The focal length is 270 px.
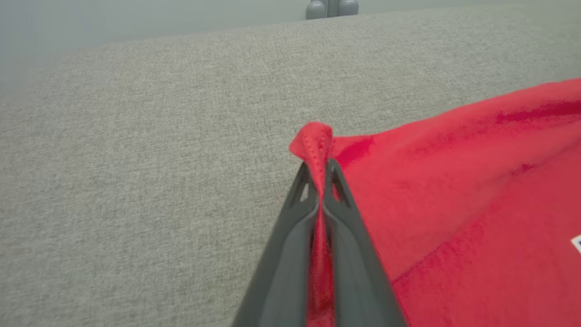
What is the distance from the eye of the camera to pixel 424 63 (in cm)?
20.2

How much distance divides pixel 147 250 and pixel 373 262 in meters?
0.113

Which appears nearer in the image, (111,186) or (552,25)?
(111,186)

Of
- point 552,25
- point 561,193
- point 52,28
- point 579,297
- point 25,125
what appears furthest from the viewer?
point 52,28

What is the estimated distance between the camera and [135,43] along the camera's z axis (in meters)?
0.239

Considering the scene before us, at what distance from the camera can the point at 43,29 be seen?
1.539 ft

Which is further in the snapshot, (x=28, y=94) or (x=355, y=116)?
(x=28, y=94)

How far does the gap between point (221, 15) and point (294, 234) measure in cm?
54.0

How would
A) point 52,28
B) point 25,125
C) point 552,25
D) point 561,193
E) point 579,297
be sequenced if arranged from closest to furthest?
point 579,297 < point 561,193 < point 25,125 < point 552,25 < point 52,28

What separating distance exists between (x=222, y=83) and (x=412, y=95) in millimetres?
135

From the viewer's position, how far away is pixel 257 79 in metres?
0.199

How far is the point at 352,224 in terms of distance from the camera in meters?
0.073

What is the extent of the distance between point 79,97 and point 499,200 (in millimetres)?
278

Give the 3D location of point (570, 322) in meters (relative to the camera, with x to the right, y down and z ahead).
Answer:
(0.122, 0.070, 0.105)

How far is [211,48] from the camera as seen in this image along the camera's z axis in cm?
22.7

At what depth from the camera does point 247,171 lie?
0.505 ft

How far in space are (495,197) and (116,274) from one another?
193mm

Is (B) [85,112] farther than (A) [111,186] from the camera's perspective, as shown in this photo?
Yes

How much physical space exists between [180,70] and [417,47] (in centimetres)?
19.2

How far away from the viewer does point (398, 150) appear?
152 millimetres

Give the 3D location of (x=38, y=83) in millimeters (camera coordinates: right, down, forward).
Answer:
(-195, -62, 214)

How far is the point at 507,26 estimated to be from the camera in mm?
236

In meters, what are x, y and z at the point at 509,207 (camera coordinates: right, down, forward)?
(0.117, 0.024, 0.135)
